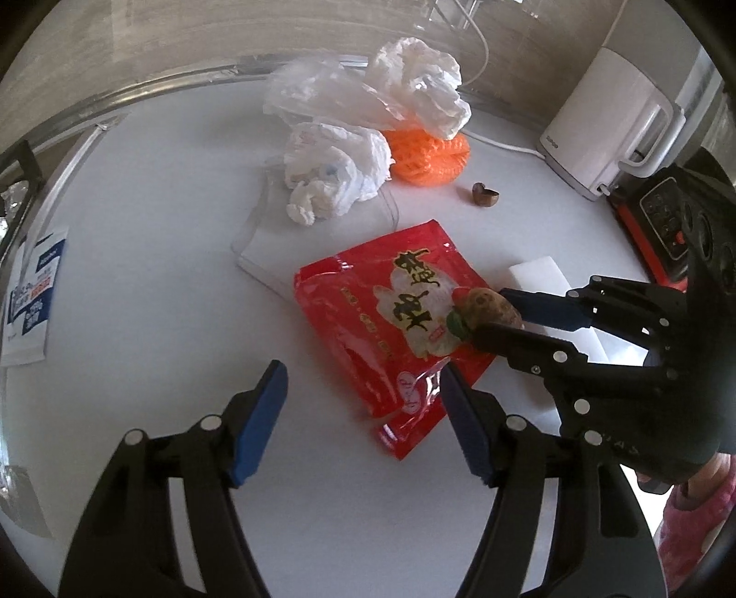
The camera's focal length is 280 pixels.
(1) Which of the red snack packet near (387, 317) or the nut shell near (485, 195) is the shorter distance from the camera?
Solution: The red snack packet
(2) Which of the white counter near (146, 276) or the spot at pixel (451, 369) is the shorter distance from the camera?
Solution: The spot at pixel (451, 369)
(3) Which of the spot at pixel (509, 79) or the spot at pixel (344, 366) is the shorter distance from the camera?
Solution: The spot at pixel (344, 366)
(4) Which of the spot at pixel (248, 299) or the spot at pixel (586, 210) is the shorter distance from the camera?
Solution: The spot at pixel (248, 299)
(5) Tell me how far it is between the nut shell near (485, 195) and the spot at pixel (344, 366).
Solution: ~184 mm
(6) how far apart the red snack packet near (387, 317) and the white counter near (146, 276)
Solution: ~138 mm
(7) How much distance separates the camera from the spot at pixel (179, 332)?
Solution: ~120 mm
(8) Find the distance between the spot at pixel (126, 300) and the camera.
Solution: ~119 mm
